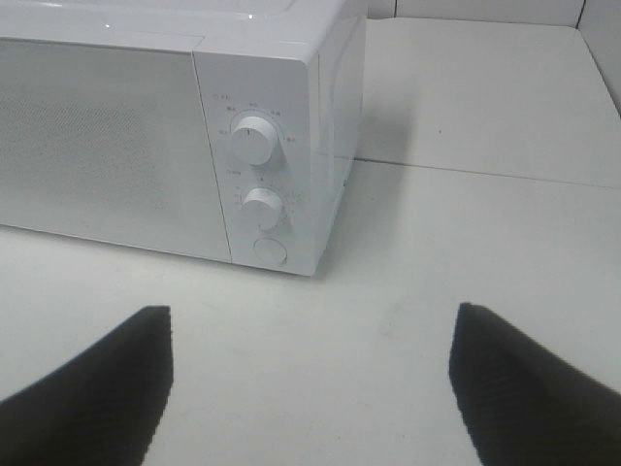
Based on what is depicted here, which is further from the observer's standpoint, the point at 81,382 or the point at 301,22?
the point at 301,22

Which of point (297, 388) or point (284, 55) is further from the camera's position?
point (297, 388)

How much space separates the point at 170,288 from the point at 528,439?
1.574ft

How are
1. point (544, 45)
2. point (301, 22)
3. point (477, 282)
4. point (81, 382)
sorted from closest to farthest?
1. point (81, 382)
2. point (301, 22)
3. point (477, 282)
4. point (544, 45)

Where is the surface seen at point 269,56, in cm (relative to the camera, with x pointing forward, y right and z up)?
(36.4, -3.1, 11.8)

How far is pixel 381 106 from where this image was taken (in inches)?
31.79

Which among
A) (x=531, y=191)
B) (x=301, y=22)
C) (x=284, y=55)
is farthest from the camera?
(x=531, y=191)

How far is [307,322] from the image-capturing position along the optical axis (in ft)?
1.595

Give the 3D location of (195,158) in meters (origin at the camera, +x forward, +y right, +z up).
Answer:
(0.443, -0.105, 0.050)

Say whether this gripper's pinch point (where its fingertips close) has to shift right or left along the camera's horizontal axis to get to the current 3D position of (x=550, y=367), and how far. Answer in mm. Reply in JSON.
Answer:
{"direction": "right", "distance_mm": 43}

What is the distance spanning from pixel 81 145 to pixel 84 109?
4.3 centimetres

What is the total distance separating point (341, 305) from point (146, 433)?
0.407 metres

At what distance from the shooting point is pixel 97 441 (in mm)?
81

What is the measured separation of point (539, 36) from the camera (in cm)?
100.2

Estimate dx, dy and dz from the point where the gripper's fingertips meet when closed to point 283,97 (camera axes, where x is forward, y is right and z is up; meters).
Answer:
(0.261, -0.021, 0.123)

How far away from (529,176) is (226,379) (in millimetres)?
472

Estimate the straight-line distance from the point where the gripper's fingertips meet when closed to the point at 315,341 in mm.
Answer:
361

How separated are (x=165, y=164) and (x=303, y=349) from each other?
21.9 cm

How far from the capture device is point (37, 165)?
0.499m

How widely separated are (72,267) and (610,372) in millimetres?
557

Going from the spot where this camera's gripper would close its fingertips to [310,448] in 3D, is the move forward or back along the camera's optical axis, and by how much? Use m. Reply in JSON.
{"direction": "forward", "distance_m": 0.272}

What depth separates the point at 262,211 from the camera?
0.442m

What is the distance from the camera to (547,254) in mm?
552

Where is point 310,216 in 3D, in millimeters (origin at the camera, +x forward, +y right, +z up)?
(455, 1, -2)

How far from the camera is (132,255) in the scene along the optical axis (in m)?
0.564

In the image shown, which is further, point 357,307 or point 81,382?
point 357,307

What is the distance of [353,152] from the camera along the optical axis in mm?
667
